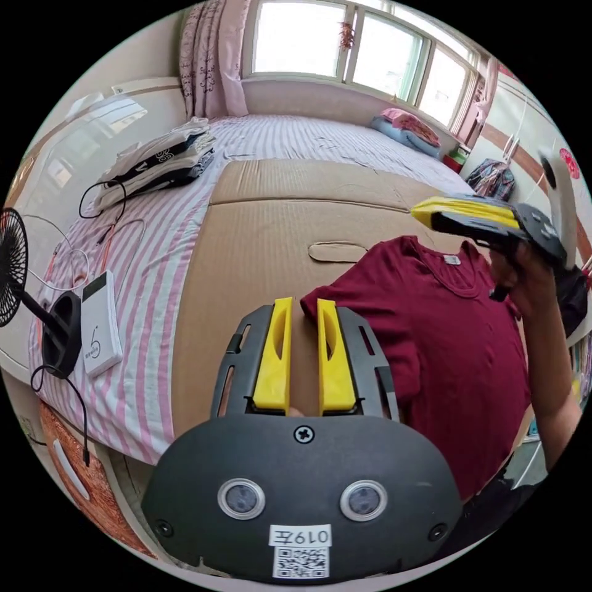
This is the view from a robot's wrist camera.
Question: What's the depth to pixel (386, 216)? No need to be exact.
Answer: 44 cm

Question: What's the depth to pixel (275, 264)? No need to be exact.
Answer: 32 cm

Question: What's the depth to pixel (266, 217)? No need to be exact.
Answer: 38 cm

